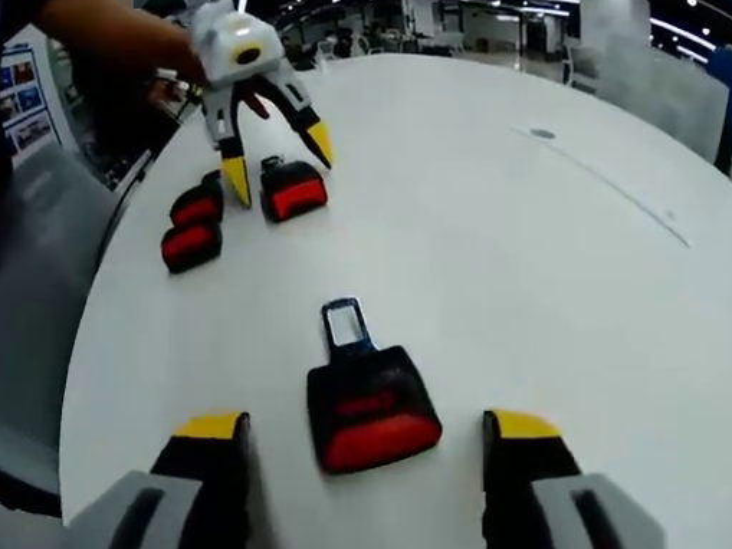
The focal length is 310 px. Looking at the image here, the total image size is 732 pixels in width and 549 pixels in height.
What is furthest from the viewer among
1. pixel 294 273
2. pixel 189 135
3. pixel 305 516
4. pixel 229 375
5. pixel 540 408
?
pixel 189 135

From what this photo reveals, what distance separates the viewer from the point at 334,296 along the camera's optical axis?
7.25 inches

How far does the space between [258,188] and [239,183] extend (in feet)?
0.137

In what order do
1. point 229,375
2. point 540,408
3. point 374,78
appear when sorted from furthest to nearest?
point 374,78 > point 229,375 > point 540,408

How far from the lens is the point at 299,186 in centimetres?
23.0

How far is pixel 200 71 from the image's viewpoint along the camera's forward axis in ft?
0.738

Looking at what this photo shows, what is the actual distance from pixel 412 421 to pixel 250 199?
256 mm

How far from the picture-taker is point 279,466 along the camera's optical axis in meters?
0.115

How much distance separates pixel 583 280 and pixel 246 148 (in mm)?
458

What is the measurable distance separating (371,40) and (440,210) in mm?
5257

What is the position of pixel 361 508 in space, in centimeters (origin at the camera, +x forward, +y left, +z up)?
(10.0, 0.1, -9.8)

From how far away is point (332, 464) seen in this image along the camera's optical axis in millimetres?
93

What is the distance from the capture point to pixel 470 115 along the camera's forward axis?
0.413 meters

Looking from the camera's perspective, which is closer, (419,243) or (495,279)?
(495,279)

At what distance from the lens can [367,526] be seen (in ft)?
0.306

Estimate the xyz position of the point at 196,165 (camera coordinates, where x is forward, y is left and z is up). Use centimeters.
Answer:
(40.9, 26.9, 17.6)

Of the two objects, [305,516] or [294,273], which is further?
[294,273]

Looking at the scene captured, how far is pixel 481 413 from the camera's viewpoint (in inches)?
4.85

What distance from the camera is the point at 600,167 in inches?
11.06

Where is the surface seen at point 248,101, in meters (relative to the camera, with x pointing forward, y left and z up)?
(0.284, 0.131, 0.197)

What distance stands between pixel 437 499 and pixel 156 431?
154 millimetres

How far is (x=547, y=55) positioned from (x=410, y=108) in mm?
5428

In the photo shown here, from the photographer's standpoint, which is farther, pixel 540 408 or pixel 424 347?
pixel 424 347
